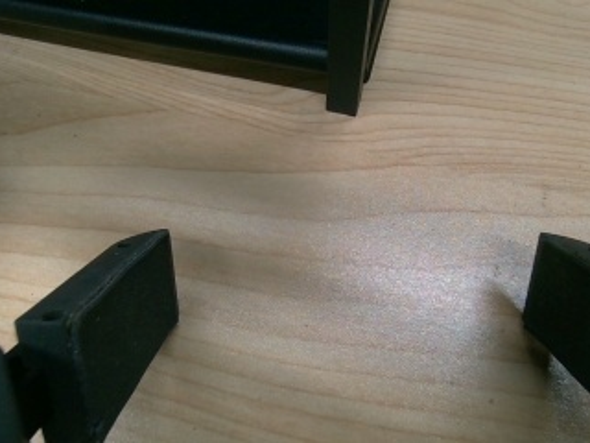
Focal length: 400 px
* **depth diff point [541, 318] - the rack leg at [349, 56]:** -34 millimeters
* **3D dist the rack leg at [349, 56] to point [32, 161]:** 114 millimeters
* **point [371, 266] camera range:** 124 millimeters
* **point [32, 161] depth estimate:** 143 millimeters
